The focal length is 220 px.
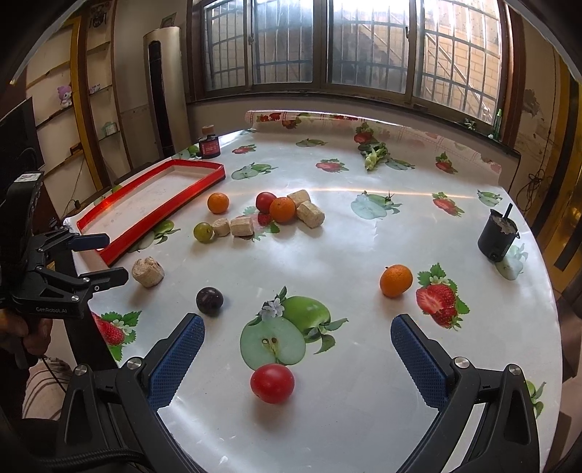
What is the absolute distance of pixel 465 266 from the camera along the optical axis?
25.3 centimetres

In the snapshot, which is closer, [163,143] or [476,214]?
[476,214]

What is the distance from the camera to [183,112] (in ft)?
5.40

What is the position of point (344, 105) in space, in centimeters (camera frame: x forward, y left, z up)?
(121.5, -30.9, 94.2)

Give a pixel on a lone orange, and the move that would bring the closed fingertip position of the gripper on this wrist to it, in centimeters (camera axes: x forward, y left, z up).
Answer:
(395, 280), offset (7.6, -9.7, 0.7)

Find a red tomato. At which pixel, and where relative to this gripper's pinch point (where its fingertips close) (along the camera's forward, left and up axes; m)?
(271, 382), offset (0.007, 0.018, -0.056)

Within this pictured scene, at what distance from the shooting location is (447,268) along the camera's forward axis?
0.25 m

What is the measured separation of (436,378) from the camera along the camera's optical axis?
6.0 centimetres

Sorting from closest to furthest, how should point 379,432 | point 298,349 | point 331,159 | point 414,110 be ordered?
point 379,432
point 298,349
point 331,159
point 414,110

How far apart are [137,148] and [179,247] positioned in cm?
226.4

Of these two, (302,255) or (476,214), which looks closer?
(302,255)

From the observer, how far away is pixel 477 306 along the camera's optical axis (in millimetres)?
203

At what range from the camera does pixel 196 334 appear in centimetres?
9.8

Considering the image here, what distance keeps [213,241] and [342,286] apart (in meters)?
0.18

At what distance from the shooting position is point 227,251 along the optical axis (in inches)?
10.89

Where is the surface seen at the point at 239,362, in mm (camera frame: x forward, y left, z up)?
(174, 50, -98)

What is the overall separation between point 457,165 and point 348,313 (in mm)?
628

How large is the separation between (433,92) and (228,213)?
1.52 metres

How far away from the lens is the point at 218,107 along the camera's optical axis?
5.444ft
